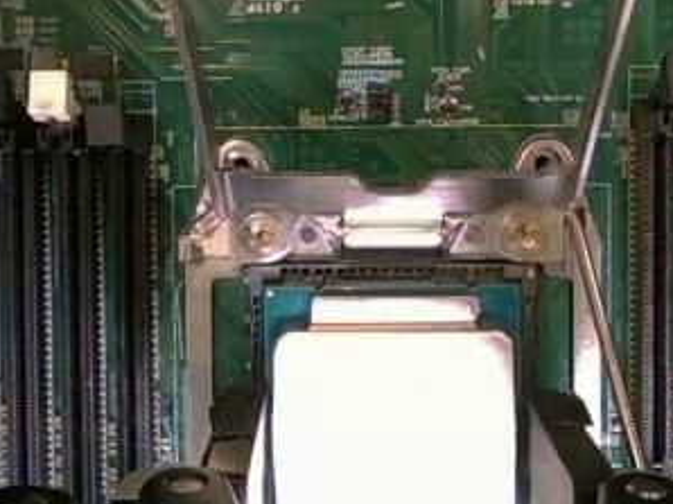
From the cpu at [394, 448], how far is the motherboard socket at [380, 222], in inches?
1.6 in.
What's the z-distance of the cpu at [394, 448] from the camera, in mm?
160 mm.
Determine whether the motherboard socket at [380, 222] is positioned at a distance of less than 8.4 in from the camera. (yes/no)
Yes.
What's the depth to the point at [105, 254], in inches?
6.4 in.
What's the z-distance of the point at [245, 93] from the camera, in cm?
16.2 cm.
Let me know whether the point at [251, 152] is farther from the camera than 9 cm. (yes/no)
Yes.
